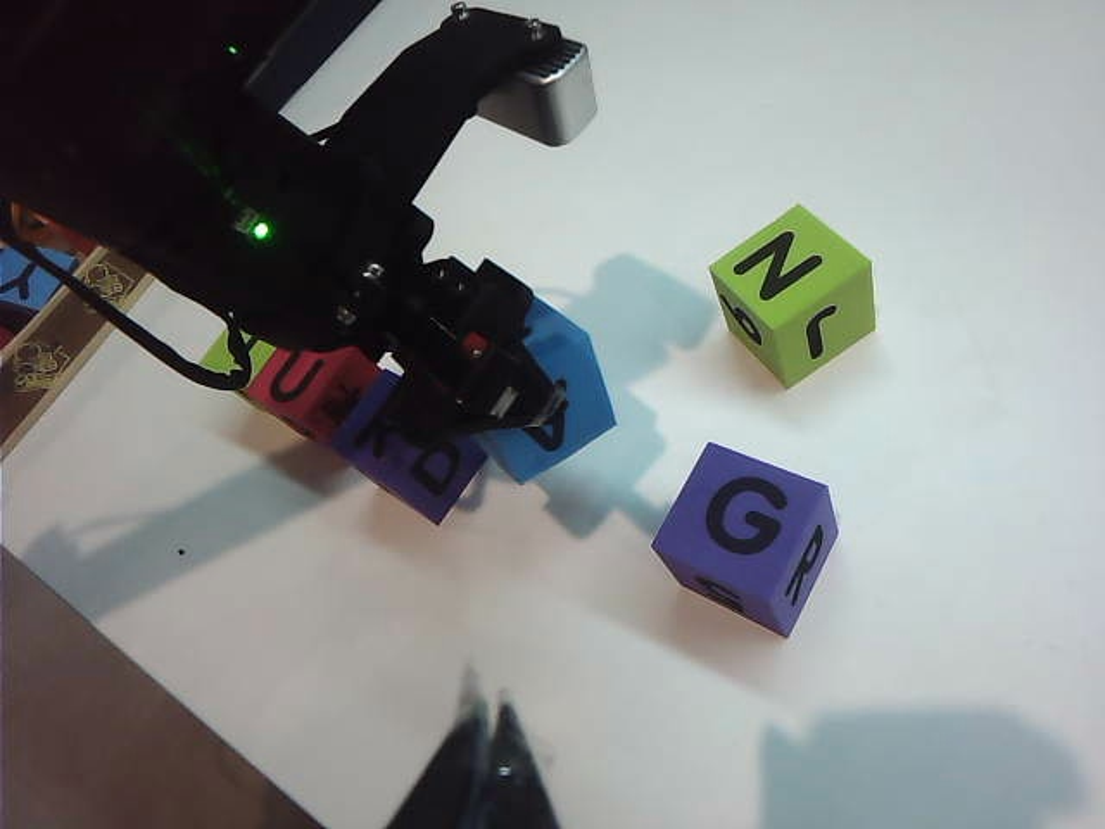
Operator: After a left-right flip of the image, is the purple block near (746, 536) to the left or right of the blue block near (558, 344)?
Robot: left
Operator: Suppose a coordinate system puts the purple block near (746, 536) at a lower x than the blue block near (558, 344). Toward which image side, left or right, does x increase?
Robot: left
